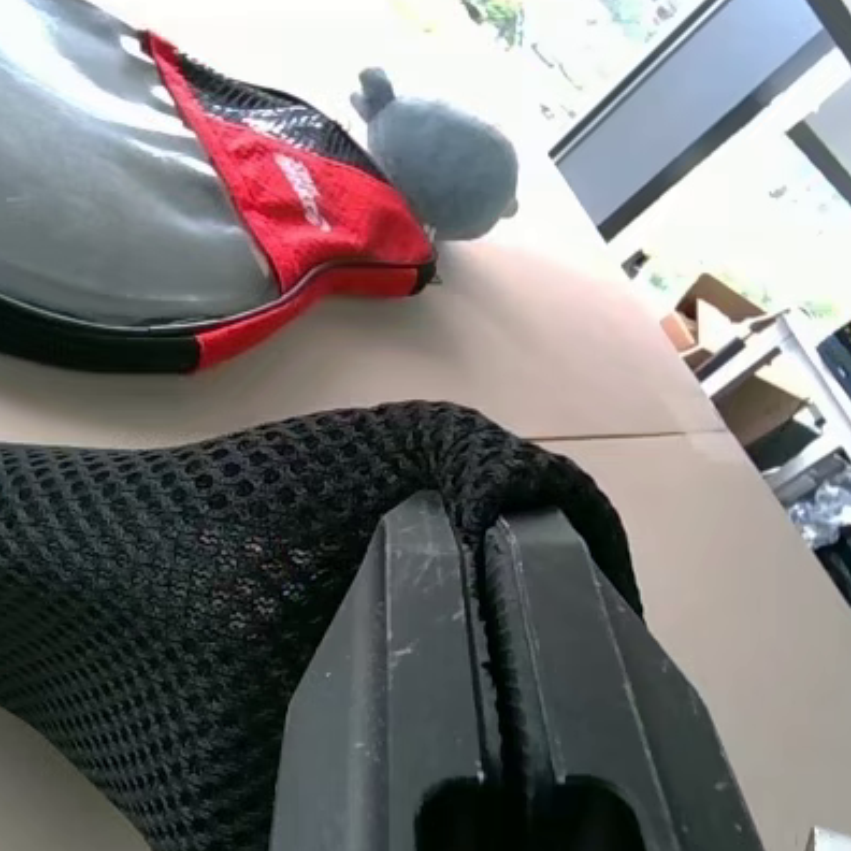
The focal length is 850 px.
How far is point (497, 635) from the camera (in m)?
0.07
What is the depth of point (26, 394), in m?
0.22
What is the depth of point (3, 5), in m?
0.27
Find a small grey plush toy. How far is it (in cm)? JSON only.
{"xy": [454, 166], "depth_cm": 39.6}
